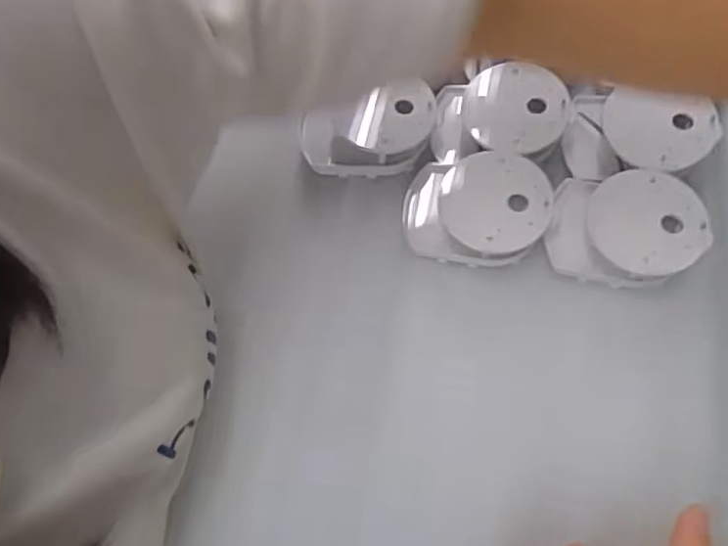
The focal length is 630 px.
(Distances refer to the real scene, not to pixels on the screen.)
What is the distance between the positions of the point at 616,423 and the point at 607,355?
0.124 feet

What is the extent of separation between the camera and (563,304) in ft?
1.205

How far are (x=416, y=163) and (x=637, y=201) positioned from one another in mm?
131

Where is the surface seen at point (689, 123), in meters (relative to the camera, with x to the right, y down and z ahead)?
(0.189, -0.087, 0.363)

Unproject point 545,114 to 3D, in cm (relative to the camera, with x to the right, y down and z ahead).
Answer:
(10.9, -9.5, 37.5)

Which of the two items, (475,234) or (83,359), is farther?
(475,234)

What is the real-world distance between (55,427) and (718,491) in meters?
0.319

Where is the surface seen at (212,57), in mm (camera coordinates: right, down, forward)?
(-49, -70, 204)

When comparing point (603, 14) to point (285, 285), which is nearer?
point (603, 14)

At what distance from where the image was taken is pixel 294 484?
336 mm

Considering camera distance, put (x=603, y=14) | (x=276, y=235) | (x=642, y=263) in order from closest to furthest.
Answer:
(x=603, y=14)
(x=642, y=263)
(x=276, y=235)

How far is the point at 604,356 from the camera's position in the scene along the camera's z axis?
35.7 cm

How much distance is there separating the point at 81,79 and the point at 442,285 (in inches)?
9.11

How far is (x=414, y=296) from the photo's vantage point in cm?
37.2

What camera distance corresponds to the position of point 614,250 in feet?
1.124

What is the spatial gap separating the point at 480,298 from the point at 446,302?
21 mm

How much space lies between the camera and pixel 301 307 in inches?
14.53

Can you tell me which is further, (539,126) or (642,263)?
(539,126)

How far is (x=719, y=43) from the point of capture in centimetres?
22.7

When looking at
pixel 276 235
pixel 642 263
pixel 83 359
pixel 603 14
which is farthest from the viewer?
pixel 276 235

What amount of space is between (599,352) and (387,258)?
13.3 centimetres

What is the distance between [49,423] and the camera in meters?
0.246

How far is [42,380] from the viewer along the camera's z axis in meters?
0.243
